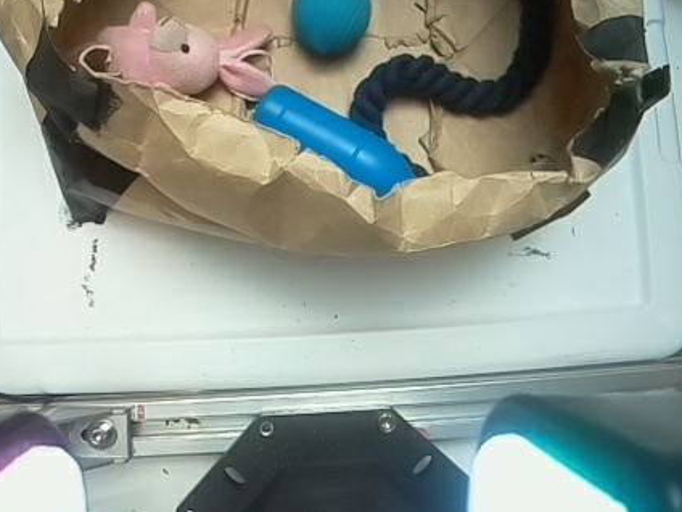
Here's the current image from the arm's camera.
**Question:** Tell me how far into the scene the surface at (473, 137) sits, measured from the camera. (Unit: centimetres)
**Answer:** 30.4 cm.

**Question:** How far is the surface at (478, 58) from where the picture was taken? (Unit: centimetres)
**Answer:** 30.7 cm.

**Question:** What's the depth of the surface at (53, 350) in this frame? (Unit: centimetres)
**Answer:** 26.4 cm.

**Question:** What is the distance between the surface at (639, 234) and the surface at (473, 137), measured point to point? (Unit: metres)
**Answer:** 0.110 m.

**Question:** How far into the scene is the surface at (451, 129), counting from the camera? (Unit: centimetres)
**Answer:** 30.3 cm.

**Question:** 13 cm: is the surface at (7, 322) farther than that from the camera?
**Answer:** Yep.

